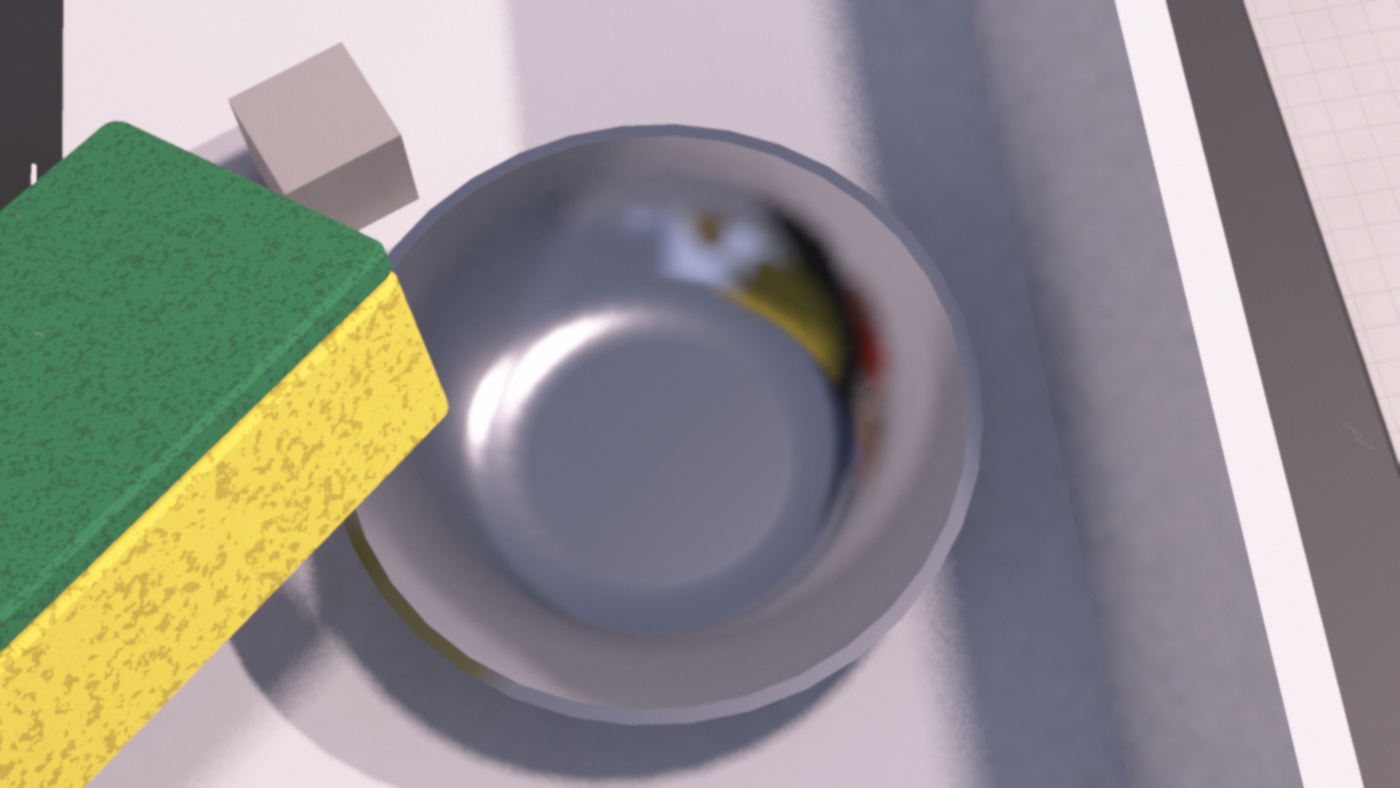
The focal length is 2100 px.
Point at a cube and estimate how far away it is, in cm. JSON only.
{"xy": [327, 140], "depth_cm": 45.5}
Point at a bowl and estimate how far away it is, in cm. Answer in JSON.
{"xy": [672, 426], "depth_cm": 45.2}
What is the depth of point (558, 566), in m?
0.439
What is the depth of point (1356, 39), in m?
1.364
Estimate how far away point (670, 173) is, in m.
0.453
